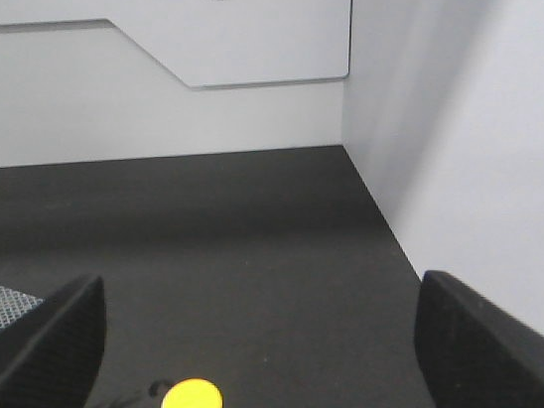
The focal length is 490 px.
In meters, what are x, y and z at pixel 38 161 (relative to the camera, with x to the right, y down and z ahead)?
(-0.409, -0.075, 0.854)

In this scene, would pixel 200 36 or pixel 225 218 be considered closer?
pixel 225 218

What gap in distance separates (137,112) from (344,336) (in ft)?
1.767

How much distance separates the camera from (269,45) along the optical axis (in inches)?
29.84

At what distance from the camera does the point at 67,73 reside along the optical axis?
0.778 metres

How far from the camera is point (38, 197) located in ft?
2.447

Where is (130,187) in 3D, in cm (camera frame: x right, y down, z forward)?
(-22.1, -2.6, 76.4)

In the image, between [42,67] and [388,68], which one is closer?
[388,68]

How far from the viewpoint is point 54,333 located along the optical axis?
0.091 metres

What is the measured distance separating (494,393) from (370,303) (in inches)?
16.86

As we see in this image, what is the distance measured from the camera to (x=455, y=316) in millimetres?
102

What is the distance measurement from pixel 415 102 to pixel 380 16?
0.158 meters

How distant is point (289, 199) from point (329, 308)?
9.34 inches

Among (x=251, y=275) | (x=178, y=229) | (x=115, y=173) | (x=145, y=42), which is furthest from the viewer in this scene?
(x=115, y=173)

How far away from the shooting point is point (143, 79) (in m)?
0.793

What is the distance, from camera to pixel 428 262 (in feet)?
1.674

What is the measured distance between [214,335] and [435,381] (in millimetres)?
385

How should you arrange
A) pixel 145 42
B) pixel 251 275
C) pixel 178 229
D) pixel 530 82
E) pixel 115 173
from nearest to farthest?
pixel 530 82, pixel 251 275, pixel 178 229, pixel 145 42, pixel 115 173

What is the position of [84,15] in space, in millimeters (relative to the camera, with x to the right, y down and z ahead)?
(-278, -281, 720)

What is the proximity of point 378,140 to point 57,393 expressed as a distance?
1.963 ft

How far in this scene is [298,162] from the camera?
2.691 feet

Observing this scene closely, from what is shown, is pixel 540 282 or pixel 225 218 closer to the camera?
pixel 540 282

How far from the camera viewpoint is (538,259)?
0.325 metres
